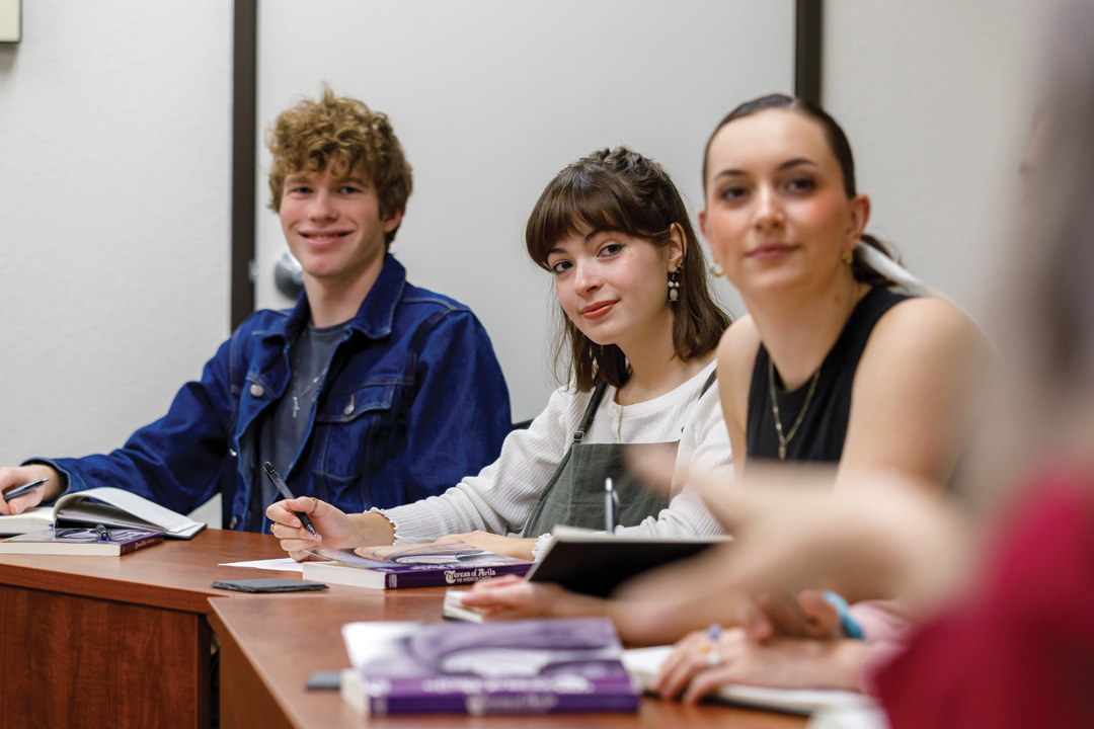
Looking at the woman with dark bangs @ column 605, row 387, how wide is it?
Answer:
0.4 metres.
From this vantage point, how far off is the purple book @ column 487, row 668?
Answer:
1.1 metres.
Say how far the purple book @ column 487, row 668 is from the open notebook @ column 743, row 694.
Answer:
0.2 metres.
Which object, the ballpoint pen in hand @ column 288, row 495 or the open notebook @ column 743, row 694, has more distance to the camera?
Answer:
The ballpoint pen in hand.
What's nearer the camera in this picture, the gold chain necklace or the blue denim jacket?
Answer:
The gold chain necklace.
